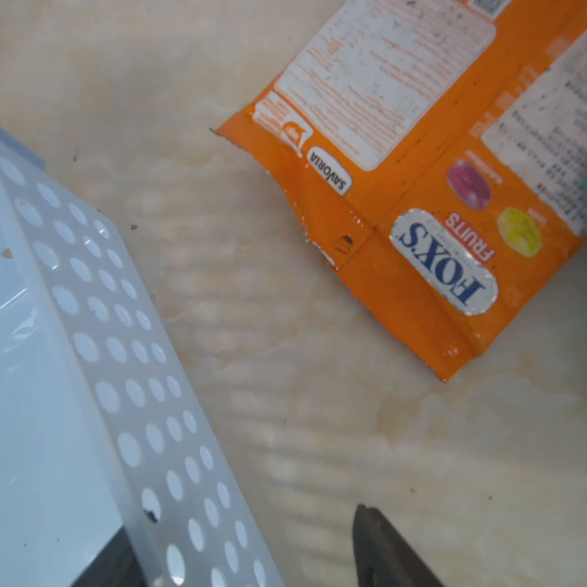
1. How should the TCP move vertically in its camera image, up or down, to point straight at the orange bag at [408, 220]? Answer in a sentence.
The gripper should go up.
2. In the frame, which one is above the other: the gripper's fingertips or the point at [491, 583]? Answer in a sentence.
The gripper's fingertips appear above the point at [491, 583] in the frame.
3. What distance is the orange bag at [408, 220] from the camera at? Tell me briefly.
Around 130mm.
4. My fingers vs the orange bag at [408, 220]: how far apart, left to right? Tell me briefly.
Best guess: 57mm to the right.
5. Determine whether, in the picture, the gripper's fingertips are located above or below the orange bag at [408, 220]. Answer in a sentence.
The gripper's fingertips appear below the orange bag at [408, 220] in the picture.
